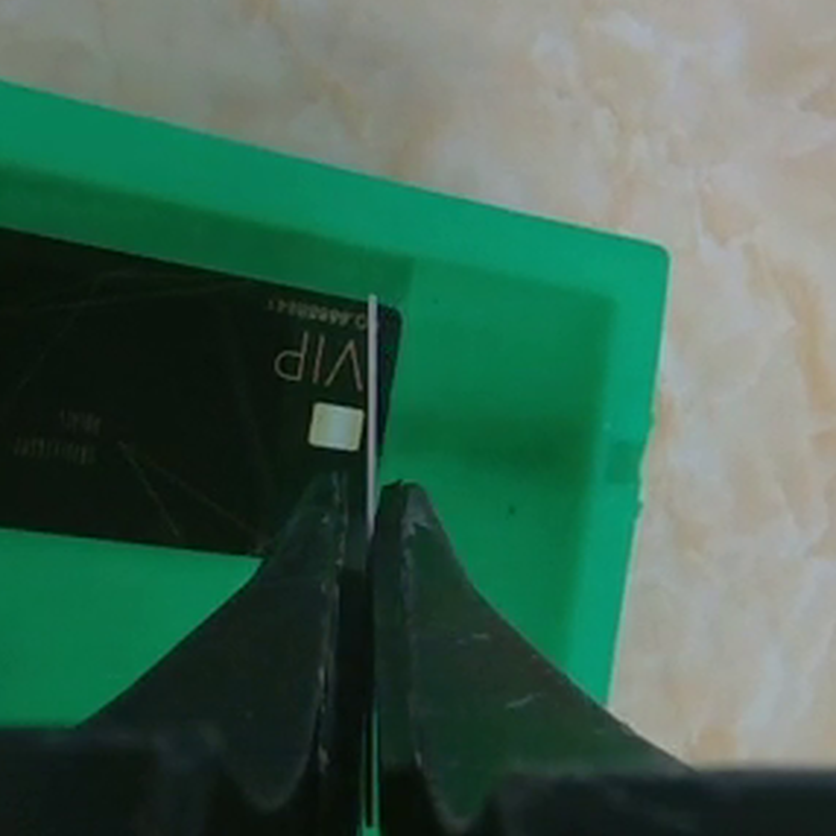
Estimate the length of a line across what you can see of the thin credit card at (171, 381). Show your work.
Real size ≈ 5.3 cm
Opposite edges: (145, 543), (191, 266)
Size in pixels = sqrt((191 - 145)^2 + (543 - 266)^2) = 281 px
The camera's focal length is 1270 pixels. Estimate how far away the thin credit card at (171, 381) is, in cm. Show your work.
Depth = focal length * real size / size in pixels = 1270 * 5.3 / 281 = 24.0 cm
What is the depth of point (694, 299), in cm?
30.1
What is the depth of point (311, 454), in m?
0.253
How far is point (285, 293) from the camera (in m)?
0.248
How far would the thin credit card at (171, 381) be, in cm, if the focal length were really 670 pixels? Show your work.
Depth = focal length * real size / size in pixels = 670 * 5.3 / 281 = 12.6 cm
